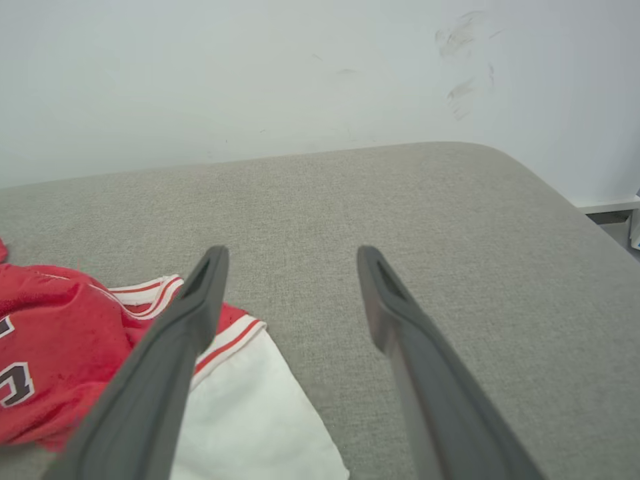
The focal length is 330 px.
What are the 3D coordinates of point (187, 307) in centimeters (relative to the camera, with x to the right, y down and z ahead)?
(-3.3, 1.7, 7.9)

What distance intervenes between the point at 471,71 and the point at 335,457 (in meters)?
0.640

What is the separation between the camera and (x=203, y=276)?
0.091 metres

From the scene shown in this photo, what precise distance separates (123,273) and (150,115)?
15.78 inches

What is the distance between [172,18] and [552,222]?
1.900ft

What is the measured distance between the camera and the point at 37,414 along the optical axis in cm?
16.8

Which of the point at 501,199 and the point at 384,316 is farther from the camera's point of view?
the point at 501,199

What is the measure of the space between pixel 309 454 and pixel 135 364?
0.160 m

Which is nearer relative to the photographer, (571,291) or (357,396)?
(357,396)

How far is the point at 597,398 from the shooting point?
0.209 meters

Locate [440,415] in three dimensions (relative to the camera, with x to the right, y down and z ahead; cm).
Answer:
(2.3, 3.4, 6.4)

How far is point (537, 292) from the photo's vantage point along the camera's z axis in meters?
0.271

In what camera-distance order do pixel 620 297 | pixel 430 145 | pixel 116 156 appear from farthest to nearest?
pixel 116 156 > pixel 430 145 > pixel 620 297

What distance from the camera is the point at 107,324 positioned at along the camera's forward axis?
197 millimetres

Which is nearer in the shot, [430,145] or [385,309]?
[385,309]

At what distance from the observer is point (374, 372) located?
219mm

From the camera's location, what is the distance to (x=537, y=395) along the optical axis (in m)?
0.211

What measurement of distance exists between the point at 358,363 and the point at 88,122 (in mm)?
628

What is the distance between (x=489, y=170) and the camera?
424 millimetres

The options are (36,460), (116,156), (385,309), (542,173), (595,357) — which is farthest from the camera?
(542,173)

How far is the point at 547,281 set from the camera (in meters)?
0.281

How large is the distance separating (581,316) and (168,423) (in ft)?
0.974

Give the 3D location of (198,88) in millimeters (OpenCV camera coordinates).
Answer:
(-211, -264, 542)
